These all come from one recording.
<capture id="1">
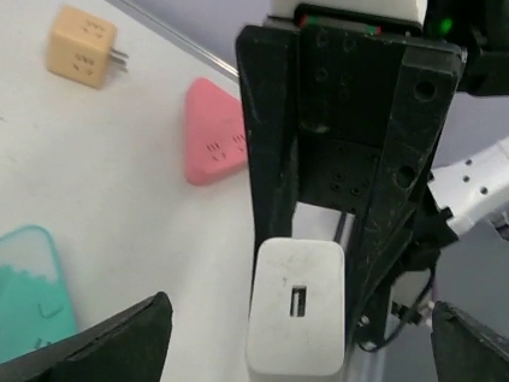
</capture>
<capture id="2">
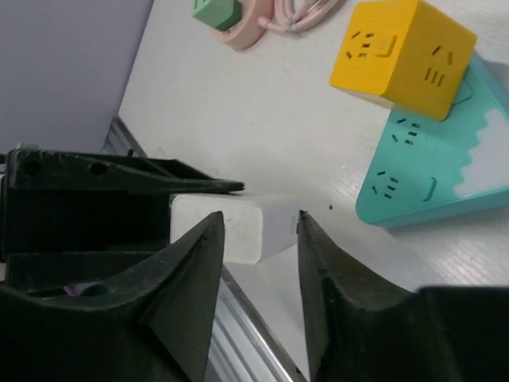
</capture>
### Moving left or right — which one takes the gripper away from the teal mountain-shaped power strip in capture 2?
Left.

